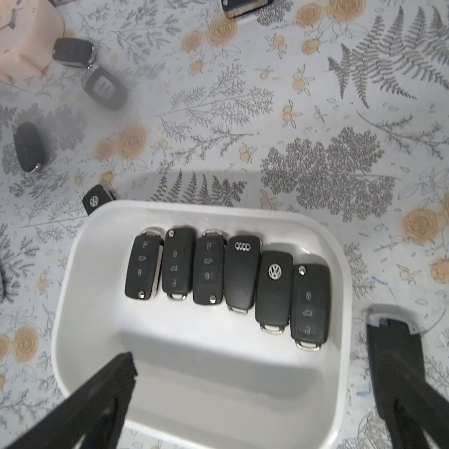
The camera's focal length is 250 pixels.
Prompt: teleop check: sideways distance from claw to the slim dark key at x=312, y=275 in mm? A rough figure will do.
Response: right by 49 mm

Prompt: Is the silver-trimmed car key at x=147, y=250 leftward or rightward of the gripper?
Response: left

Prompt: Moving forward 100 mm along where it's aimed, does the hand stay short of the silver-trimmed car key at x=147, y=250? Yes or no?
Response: yes

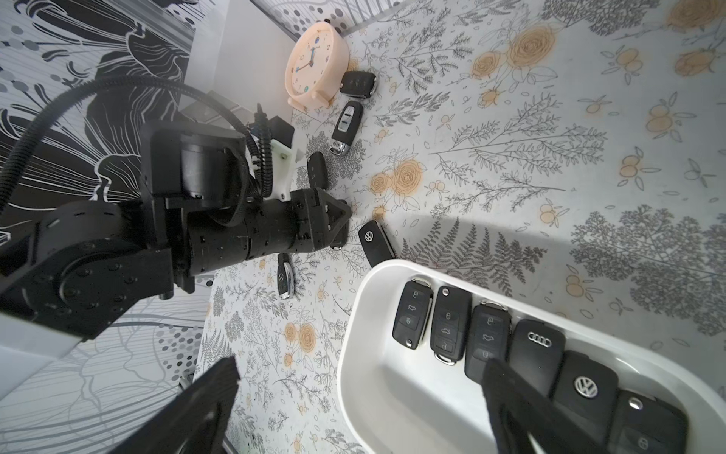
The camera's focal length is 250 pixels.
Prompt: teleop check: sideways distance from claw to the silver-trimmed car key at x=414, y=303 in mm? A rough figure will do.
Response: right by 57 mm

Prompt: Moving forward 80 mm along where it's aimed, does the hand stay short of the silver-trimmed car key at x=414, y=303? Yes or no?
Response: yes

